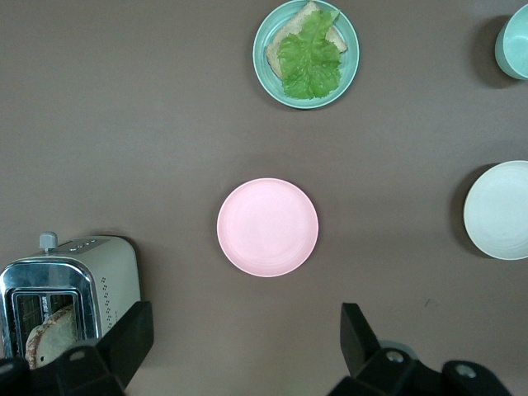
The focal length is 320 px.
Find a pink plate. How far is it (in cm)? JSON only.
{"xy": [268, 226], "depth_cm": 65.4}
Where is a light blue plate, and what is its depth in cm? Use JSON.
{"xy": [351, 40], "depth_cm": 59.5}
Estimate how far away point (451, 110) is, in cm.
62.9
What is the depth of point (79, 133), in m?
0.64
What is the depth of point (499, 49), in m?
0.59
